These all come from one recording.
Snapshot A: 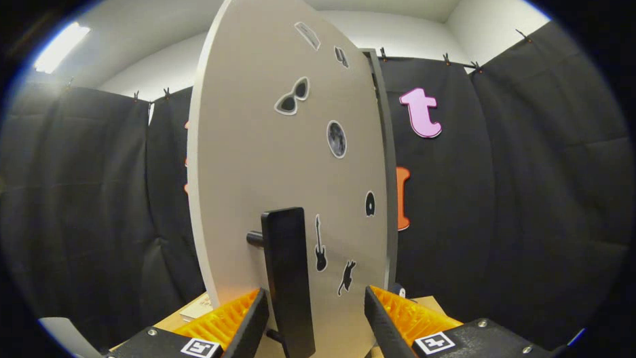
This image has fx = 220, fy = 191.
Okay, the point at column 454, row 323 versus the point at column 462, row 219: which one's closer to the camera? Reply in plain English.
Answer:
The point at column 454, row 323, I think.
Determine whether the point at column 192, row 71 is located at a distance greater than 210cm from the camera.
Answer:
Nope
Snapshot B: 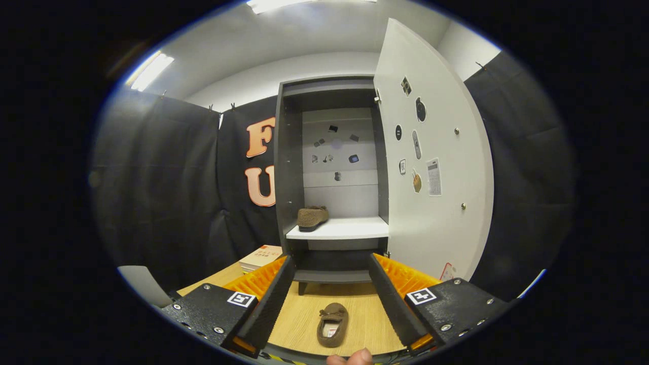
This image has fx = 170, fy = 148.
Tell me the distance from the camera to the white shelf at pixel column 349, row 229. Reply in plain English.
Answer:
I'd estimate 51.5cm.
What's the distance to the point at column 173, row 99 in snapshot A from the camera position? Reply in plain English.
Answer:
It's roughly 107.4cm from the lens.
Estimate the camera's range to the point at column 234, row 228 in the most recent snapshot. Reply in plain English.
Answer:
It's roughly 101.1cm from the lens.
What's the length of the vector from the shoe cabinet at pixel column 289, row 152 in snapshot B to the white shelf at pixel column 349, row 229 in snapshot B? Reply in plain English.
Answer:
Approximately 37.4cm.
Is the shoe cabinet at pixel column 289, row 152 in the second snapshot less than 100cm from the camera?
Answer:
Yep
